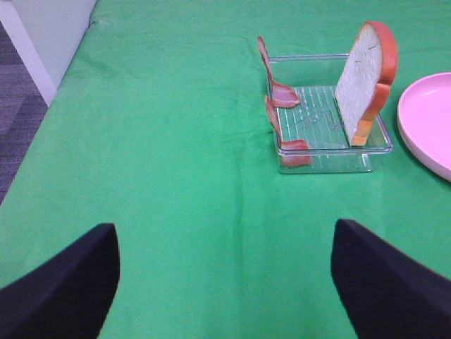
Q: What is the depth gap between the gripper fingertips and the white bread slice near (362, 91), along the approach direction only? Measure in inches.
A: Something like 12.9 inches.
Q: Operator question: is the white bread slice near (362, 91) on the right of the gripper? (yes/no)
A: yes
